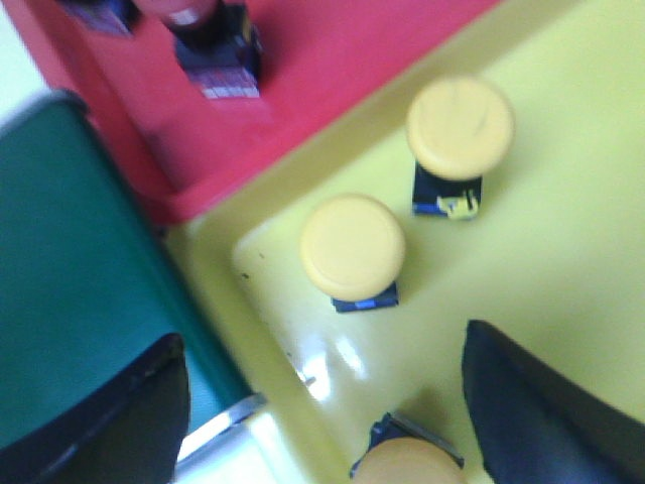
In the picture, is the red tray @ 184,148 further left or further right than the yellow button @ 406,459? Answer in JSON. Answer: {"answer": "left"}
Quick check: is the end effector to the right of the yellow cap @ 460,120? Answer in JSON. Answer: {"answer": false}
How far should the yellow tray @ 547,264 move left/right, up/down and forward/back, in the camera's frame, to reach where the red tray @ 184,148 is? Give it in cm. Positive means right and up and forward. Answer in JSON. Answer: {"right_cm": -18.3, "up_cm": 6.2, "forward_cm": 4.3}
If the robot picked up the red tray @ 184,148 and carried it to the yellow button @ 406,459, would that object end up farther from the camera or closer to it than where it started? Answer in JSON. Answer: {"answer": "closer"}
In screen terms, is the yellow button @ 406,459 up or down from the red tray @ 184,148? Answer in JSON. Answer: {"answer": "down"}
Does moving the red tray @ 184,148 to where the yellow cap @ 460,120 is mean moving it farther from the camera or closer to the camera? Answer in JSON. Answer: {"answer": "closer"}
